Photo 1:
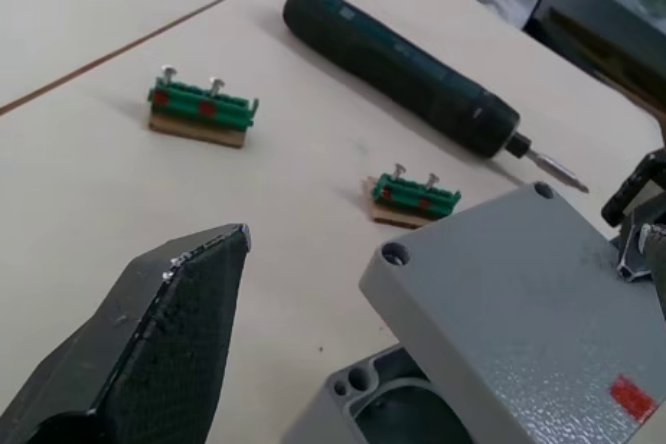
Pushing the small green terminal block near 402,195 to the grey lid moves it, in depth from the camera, closer
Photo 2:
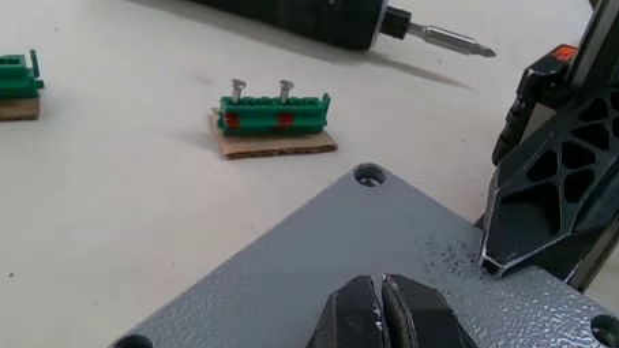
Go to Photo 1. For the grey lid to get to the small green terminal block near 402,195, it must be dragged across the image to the left.
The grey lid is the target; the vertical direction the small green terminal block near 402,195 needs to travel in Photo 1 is down.
